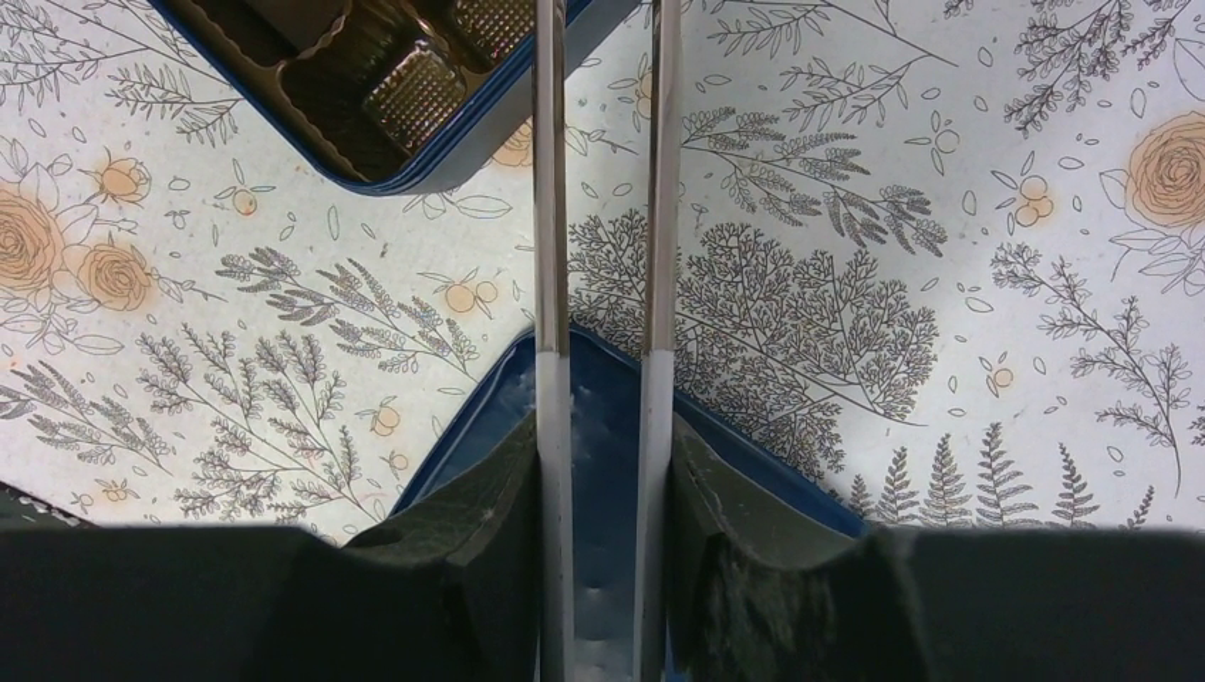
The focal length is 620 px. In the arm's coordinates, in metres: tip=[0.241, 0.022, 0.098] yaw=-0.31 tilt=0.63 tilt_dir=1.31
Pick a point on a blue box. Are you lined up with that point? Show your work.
Blue box: at (424, 171)
Going straight down, the gripper lands at: (617, 337)
Offset right in the picture ≈ -0.053 m
Offset up in the picture ≈ 0.062 m
Picture right, in the arm's axes = (cos(yaw), sin(yaw)) = (cos(-0.31), sin(-0.31)) = (0.952, -0.305)
Picture up, in the arm's axes = (-sin(yaw), cos(yaw)) = (0.305, 0.952)
Move = offset right × picture right + offset up × picture up = -0.053 × (0.952, -0.305) + 0.062 × (0.305, 0.952) = (-0.032, 0.075) m
New position = tip + move = (0.241, 0.022) + (-0.032, 0.075) = (0.209, 0.097) m
Distance to move = √((-0.032)² + 0.075²) = 0.082 m
Lined up (within 0.02 m)? 0.082 ≥ 0.02, so no
